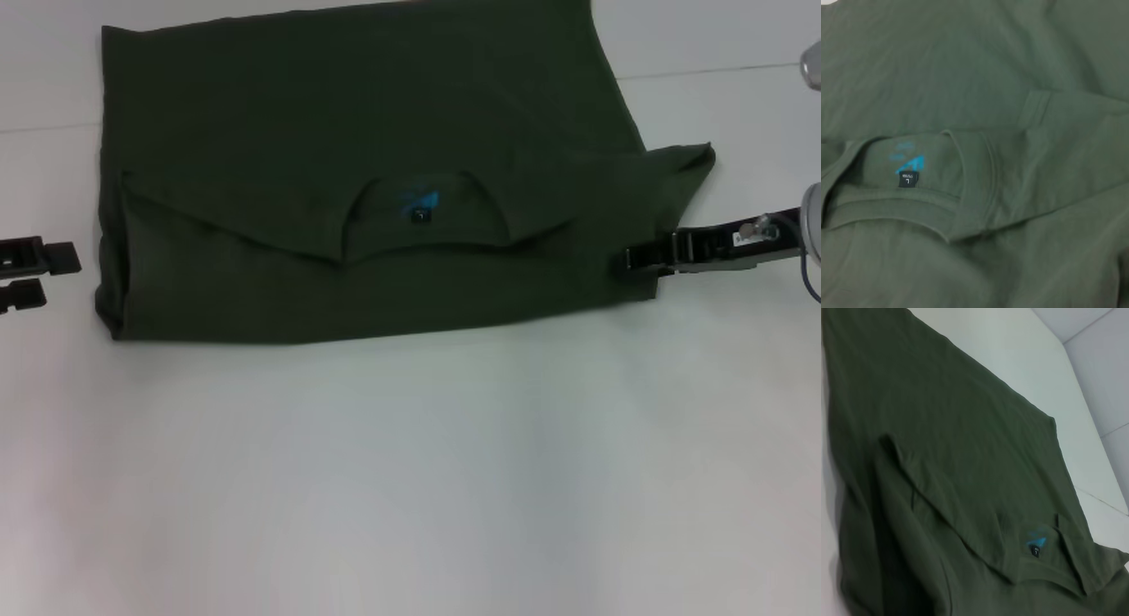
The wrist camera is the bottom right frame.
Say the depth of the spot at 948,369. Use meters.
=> That's 0.523 m.
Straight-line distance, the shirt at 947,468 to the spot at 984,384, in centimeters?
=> It comes to 22.1 cm.
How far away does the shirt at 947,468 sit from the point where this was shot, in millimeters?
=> Maybe 419 mm.
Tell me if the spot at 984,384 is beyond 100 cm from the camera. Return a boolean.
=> False
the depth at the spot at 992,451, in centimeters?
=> Close to 52.0 cm.
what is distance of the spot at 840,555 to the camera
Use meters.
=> I'd estimate 0.270 m.
